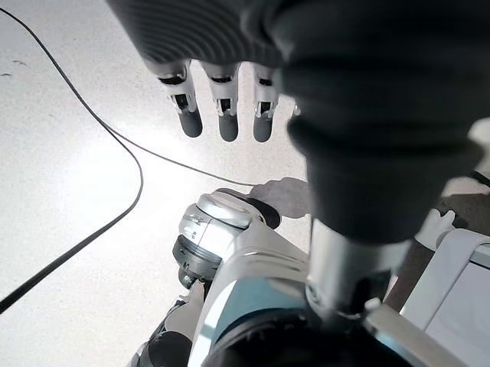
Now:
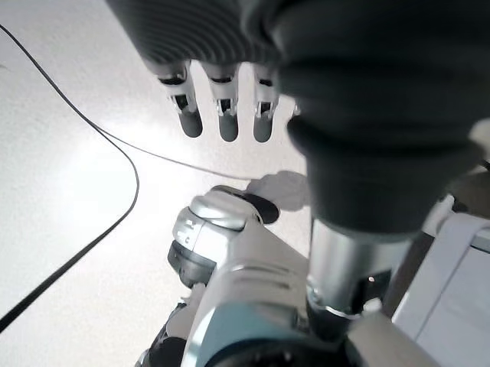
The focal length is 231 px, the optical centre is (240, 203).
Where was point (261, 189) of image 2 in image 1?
[264, 195]
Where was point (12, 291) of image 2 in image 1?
[12, 282]
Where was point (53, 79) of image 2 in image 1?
[70, 77]
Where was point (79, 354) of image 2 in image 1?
[72, 349]
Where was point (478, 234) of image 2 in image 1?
[478, 249]
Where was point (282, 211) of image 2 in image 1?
[284, 217]
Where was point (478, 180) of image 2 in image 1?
[480, 197]
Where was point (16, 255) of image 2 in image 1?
[19, 246]
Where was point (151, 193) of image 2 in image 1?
[156, 192]
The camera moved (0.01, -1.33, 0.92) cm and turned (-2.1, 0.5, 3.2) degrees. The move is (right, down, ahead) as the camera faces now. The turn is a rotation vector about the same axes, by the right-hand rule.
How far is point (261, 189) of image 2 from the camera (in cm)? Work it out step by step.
Match in image 1: (264, 195)
Lens distortion: small
With the camera's turn undone = (264, 195) rotated by (2.1, -0.5, -3.2) degrees = (261, 185)
Disparity in y = 185 − 189 = -4 px, too small to triangulate
Estimated depth ≈ 64.8 cm
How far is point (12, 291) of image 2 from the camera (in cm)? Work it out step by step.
Match in image 1: (12, 282)
Lens distortion: small
With the camera's turn undone = (12, 282) rotated by (2.1, -0.5, -3.2) degrees = (15, 286)
Disparity in y = 286 − 291 = -5 px, too small to triangulate
Estimated depth ≈ 63.0 cm
